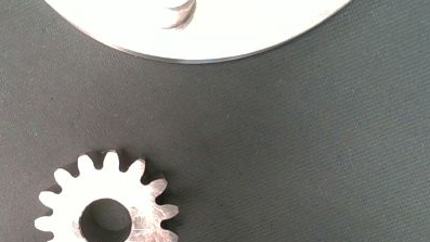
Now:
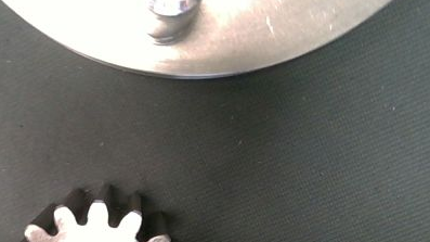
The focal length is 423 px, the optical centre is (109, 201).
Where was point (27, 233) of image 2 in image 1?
[56, 175]
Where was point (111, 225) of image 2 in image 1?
[121, 170]
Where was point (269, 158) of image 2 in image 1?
[251, 129]
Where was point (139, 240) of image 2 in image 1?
[142, 182]
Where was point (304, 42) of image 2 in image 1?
[280, 35]
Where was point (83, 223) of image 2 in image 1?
[100, 167]
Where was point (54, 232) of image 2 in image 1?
[76, 175]
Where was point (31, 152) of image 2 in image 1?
[59, 120]
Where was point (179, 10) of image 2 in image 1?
[177, 4]
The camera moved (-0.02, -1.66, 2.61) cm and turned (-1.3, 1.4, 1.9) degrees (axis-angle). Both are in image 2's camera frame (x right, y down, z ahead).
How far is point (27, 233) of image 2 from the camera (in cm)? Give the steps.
In image 1: (56, 175)
Lens distortion: small
Corrected for the turn = (56, 175) rotated by (1.3, -1.4, -1.9) degrees = (44, 167)
Disparity in y = 167 - 233 = -66 px
Pixels from centre = 167 - 201 = -34 px
Depth = (focal length * move down - pixels from centre * move ahead) / disparity = (423 * (-1.66) - (-34) * 2.61) / (-66) = (-702.18 - (-88.74)) / (-66) = -613.44 / (-66) = 9.3 cm
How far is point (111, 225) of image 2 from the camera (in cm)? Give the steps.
In image 1: (121, 170)
Lens distortion: small
Corrected for the turn = (121, 170) rotated by (1.3, -1.4, -1.9) degrees = (109, 160)
Disparity in y = 160 - 225 = -65 px
Pixels from centre = 160 - 201 = -41 px
Depth = (focal length * move down - pixels from centre * move ahead) / disparity = (423 * (-1.66) - (-41) * 2.61) / (-65) = (-702.18 - (-107.01)) / (-65) = -595.17 / (-65) = 9.2 cm
